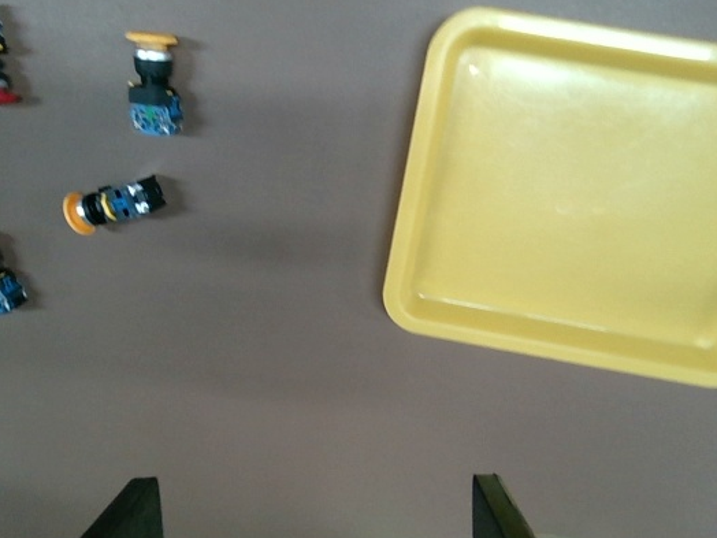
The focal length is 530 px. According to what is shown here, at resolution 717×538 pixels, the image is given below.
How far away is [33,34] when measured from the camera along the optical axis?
1.470 ft

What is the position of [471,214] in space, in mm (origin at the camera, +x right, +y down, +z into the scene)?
(97, -47, 460)

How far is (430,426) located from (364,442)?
0.073 meters

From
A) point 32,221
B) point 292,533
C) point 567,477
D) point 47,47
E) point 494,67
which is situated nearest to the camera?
point 494,67

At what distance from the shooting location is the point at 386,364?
52.0cm

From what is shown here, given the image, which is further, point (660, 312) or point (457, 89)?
point (660, 312)

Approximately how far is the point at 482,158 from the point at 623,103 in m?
0.113

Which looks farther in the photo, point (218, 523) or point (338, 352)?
point (218, 523)

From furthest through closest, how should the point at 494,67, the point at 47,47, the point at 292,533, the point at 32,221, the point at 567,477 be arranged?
the point at 292,533
the point at 567,477
the point at 32,221
the point at 47,47
the point at 494,67

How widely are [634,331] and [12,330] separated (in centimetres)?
62.5

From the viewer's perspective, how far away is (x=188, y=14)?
430 mm

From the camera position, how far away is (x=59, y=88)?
46.1 cm

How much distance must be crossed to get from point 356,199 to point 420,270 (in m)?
0.087

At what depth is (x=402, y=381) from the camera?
52.4 cm

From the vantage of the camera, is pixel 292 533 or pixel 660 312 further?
pixel 292 533

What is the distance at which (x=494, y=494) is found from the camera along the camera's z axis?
5.15 inches

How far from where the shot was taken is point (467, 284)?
1.584 ft

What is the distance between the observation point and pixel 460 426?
534mm

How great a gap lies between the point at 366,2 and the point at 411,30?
0.134ft

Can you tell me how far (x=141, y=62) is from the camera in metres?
0.416

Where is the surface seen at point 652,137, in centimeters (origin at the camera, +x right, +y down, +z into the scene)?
(23.2, -10.4, 42.4)

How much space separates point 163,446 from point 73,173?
0.309 metres

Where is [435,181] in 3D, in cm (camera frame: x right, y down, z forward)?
(6.5, -7.4, 45.4)
